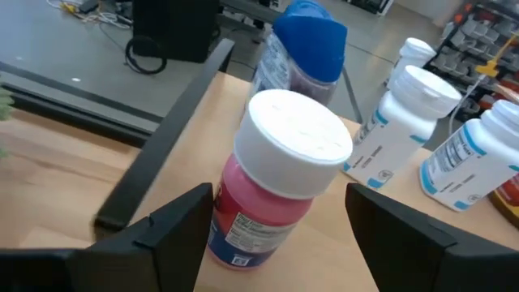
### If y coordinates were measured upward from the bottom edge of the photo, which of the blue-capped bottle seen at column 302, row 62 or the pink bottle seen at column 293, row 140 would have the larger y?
The blue-capped bottle.

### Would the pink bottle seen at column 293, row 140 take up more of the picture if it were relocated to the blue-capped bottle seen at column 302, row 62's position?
No.

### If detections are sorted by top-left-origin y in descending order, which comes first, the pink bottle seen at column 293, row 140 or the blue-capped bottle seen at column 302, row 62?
The pink bottle.

